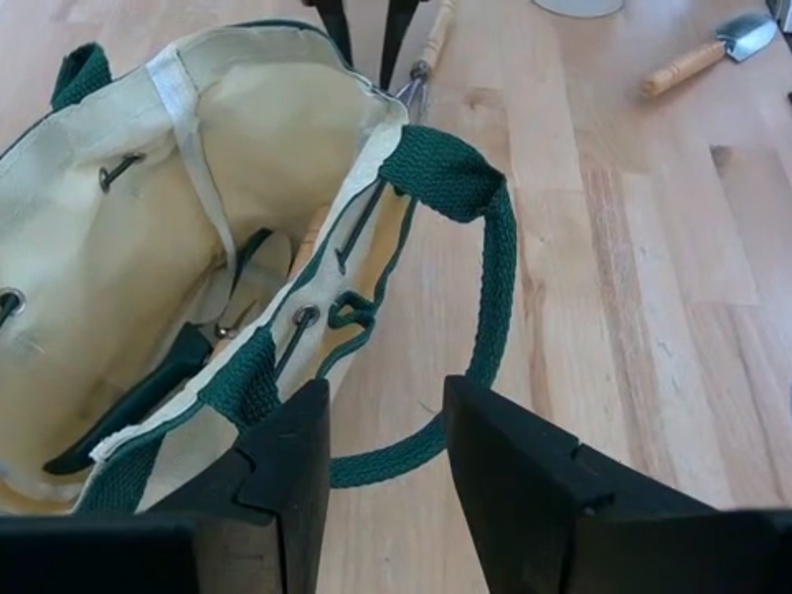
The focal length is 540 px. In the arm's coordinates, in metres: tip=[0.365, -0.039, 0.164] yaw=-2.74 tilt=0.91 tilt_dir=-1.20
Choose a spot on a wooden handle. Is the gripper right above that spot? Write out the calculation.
Wooden handle: pixel (700, 58)
Where the gripper would land: (358, 482)
Offset right in the picture: about 0.271 m
Offset up in the picture: about 0.327 m
Picture right, in the arm's axes = (cos(yaw), sin(yaw)) = (cos(-2.74), sin(-2.74)) = (-0.920, -0.391)
Picture up, in the arm's axes = (-sin(yaw), cos(yaw)) = (0.391, -0.920)
Move = offset right * picture right + offset up * picture up = 0.271 * (-0.920, -0.391) + 0.327 * (0.391, -0.920) = (-0.121, -0.407) m
Goal = tip + move = (0.365, -0.039) + (-0.121, -0.407) = (0.244, -0.446) m
Distance to move = sqrt((-0.121)^2 + (-0.407)^2) = 0.425 m
Lined up (within 0.02 m)? 0.425 >= 0.02, so no
